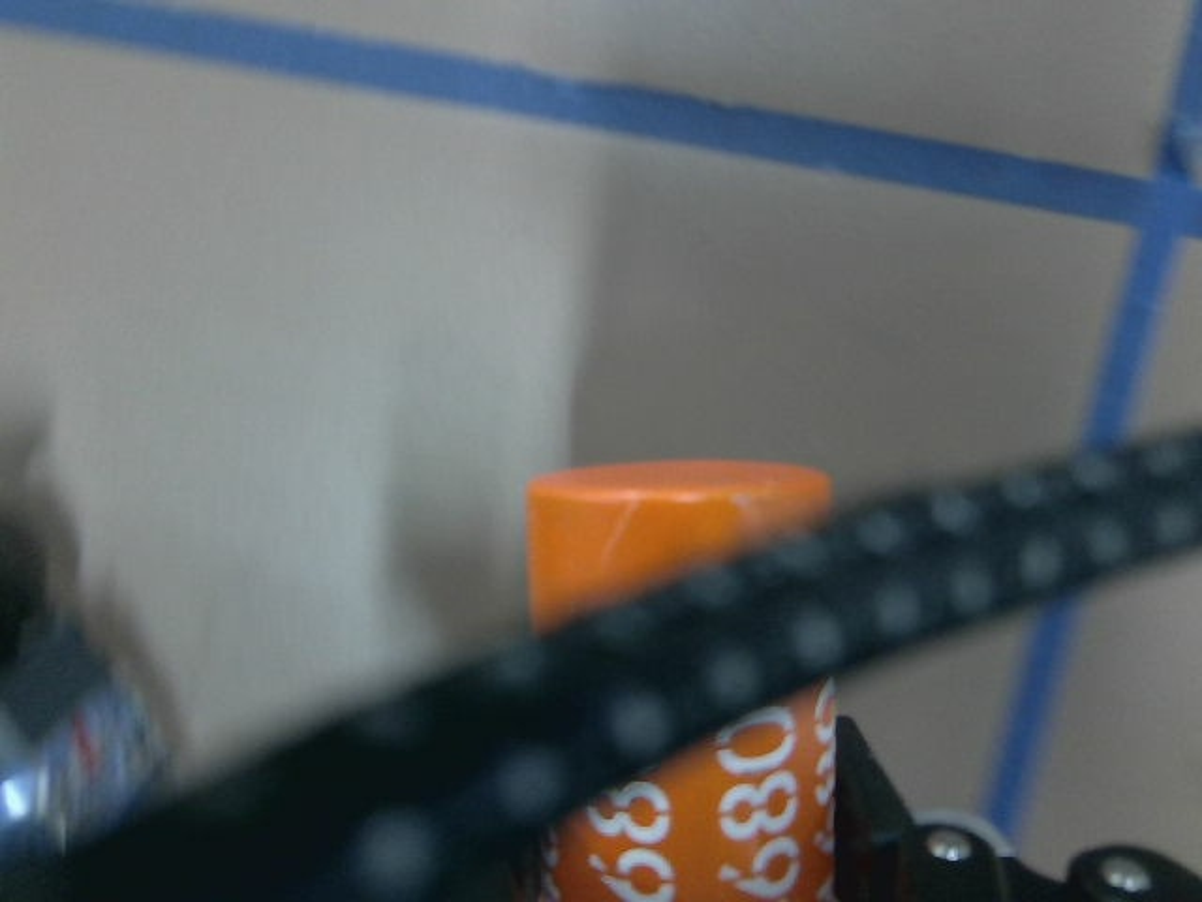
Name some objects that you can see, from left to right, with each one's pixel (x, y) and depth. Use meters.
blue tape: [697, 132], 0.173 m
blue tape: [1172, 207], 0.177 m

